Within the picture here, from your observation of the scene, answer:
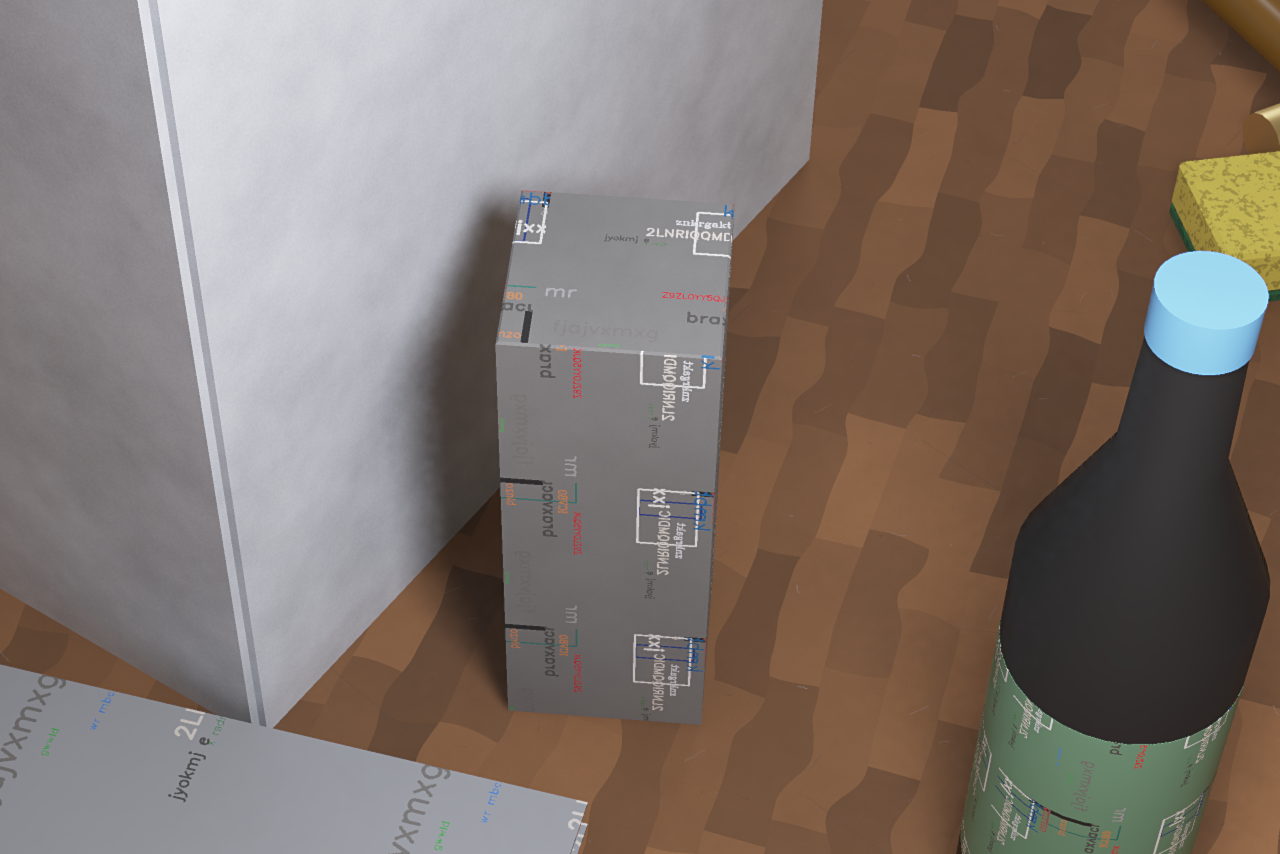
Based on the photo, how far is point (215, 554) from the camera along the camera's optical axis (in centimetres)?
86.8

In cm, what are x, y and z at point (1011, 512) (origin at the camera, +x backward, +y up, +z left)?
(-102.1, -3.4, -14.9)

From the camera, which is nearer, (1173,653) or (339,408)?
(1173,653)

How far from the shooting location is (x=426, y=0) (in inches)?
32.19

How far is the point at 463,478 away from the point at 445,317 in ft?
0.303

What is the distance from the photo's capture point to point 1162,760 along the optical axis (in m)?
0.766

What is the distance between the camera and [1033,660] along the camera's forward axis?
75.8 centimetres

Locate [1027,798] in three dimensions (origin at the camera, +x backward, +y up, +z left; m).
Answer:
(-0.798, -0.116, -0.121)

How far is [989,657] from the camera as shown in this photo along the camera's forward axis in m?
0.971

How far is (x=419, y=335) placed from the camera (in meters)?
0.911

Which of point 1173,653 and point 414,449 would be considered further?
point 414,449

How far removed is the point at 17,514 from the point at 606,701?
22.7 centimetres

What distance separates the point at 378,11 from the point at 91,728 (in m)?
0.295

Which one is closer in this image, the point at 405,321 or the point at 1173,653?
the point at 1173,653

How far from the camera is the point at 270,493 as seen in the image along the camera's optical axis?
86.6 cm

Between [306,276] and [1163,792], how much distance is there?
1.037ft

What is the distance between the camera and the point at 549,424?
83.3 cm

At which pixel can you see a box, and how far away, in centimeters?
(611, 451), 84.0 centimeters
